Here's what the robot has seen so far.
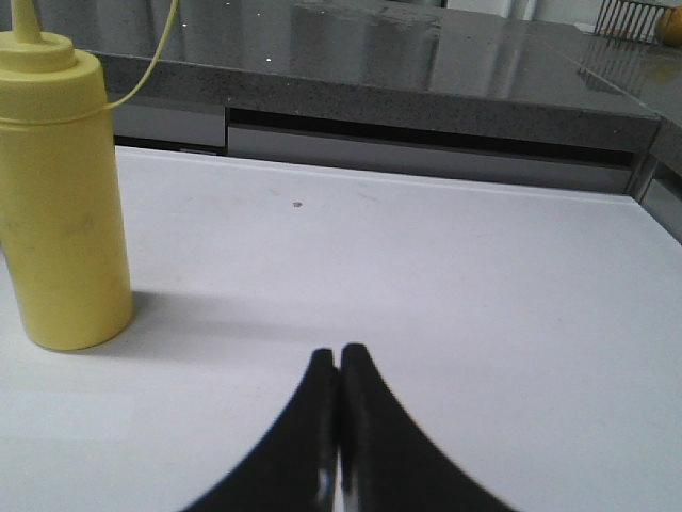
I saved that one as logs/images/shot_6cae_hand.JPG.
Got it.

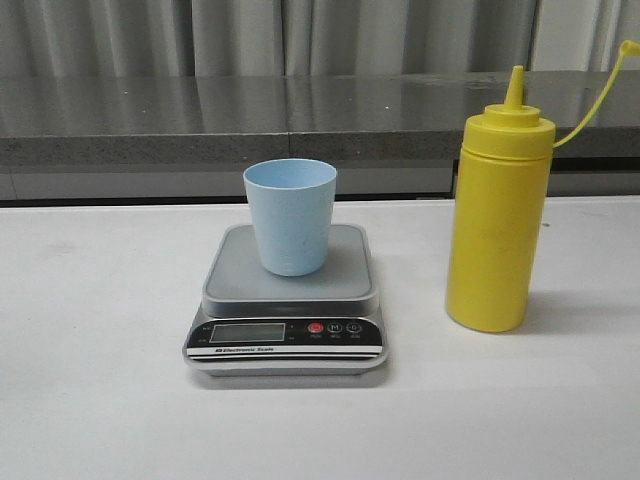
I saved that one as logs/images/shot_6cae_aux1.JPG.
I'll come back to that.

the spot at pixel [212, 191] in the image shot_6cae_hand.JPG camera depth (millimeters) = 504
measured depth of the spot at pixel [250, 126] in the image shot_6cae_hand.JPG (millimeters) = 575
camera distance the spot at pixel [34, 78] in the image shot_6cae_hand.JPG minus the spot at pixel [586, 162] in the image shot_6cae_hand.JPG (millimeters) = -358
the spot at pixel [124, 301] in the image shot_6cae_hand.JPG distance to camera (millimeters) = 330
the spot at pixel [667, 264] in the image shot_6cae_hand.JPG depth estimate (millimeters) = 487
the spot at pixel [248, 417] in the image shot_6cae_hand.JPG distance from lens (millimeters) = 293
